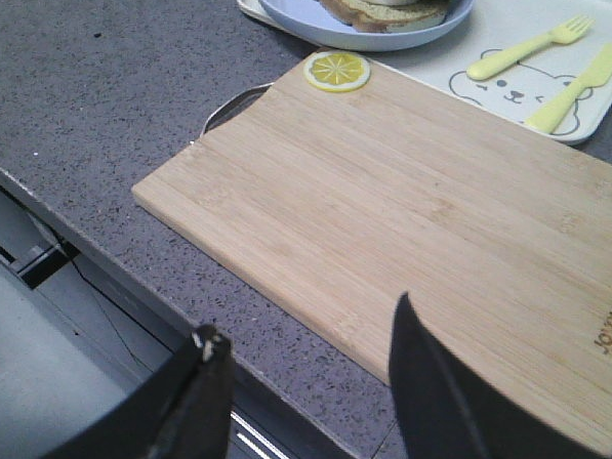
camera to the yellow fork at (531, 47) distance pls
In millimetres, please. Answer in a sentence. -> From the viewpoint of this photo, the yellow fork at (531, 47) is 479 mm away.
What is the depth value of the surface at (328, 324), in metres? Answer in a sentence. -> From where the picture was taken, the surface at (328, 324) is about 0.301 m away.
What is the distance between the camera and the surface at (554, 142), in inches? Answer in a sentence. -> The distance between the lens and the surface at (554, 142) is 15.5 in.
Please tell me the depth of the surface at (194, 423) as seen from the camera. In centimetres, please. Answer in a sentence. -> The camera sees the surface at (194, 423) at a depth of 7.7 cm.
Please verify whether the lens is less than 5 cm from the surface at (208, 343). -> No.
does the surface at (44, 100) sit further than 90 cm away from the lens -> No.
